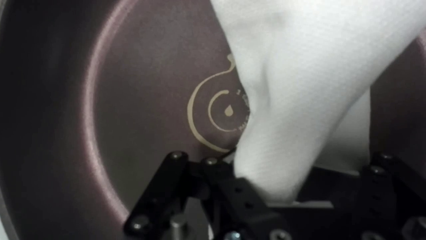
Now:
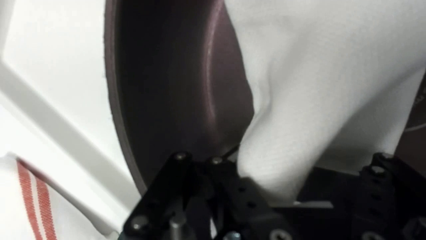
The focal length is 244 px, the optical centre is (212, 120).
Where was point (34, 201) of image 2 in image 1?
out of view
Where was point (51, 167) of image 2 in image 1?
out of view
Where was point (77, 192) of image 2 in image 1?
out of view
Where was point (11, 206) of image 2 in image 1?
out of view
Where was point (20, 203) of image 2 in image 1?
out of view
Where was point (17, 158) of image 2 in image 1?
out of view
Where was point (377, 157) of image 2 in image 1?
on the gripper
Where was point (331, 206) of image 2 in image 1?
on the gripper
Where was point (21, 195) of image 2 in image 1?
out of view
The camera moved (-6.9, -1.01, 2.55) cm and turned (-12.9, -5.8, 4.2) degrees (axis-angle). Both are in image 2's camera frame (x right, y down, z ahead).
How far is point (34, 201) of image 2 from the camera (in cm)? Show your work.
Same point in image 1: out of view, so can't triangulate
Estimated depth ~ 27.2 cm
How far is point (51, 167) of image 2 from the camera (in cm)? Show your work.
Same point in image 1: out of view, so can't triangulate
Estimated depth ~ 27.7 cm
